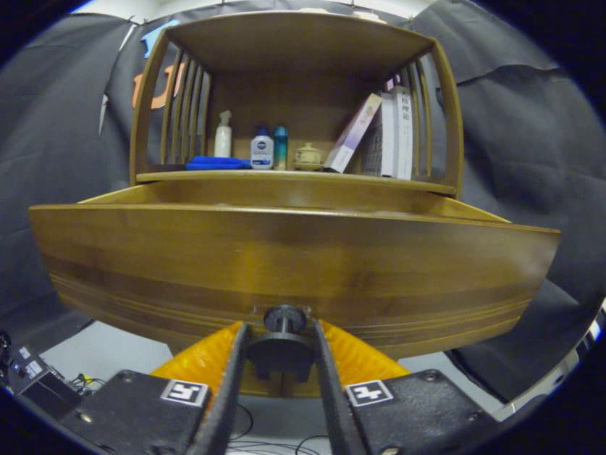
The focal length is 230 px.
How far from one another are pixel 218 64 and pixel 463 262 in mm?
747

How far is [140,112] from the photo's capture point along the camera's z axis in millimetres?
262

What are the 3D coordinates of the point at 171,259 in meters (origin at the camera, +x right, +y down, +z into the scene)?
(-0.085, 0.023, 0.133)

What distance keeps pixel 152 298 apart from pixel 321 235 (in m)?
0.134

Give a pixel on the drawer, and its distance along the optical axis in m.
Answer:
(292,257), 0.135 m

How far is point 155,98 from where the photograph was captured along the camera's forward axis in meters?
0.780

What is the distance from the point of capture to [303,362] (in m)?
0.101

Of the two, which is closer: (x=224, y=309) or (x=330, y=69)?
(x=224, y=309)

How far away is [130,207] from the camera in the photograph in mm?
123

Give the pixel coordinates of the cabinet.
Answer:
(296, 48)

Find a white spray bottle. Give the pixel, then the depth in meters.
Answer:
(224,136), 0.568 meters

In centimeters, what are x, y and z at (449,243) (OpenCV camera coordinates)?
(10.3, 1.2, 13.9)

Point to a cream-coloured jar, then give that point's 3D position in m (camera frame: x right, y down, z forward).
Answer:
(308, 156), at (0.017, -0.209, 0.570)

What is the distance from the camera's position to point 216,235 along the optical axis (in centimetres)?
13.0

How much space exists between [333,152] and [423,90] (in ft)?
1.014

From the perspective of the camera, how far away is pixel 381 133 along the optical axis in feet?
1.603

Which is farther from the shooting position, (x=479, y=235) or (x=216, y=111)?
(x=216, y=111)

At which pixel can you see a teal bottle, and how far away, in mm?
[282,147], 612 mm

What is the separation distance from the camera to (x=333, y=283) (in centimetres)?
14.1

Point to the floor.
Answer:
(103,352)

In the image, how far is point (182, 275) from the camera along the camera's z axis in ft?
0.445

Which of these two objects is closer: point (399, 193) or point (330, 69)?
point (399, 193)

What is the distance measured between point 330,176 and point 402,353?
270 millimetres
